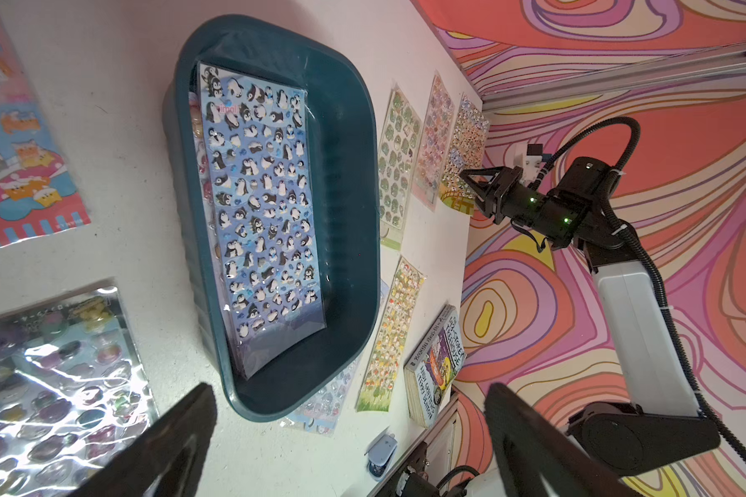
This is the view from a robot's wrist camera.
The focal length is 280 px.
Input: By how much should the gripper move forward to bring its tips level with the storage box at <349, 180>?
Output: 209 millimeters
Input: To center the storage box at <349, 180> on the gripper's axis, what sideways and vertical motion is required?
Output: Right: 1 millimeter / up: 16 millimeters
